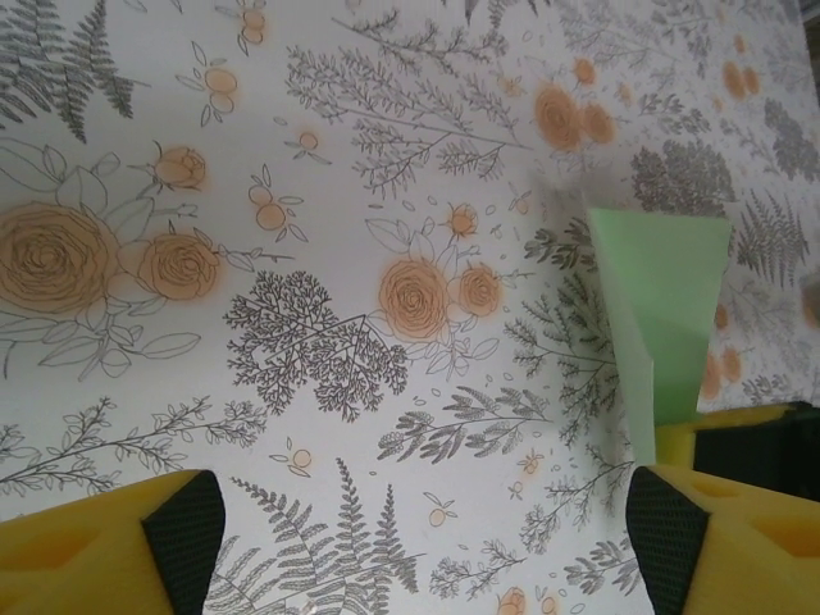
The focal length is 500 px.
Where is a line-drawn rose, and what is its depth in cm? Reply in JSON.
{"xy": [58, 250], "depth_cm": 17.1}
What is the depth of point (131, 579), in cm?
6.7
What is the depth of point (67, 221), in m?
0.174
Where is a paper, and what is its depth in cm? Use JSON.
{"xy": [661, 263], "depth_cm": 26.6}
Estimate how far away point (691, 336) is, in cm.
27.1
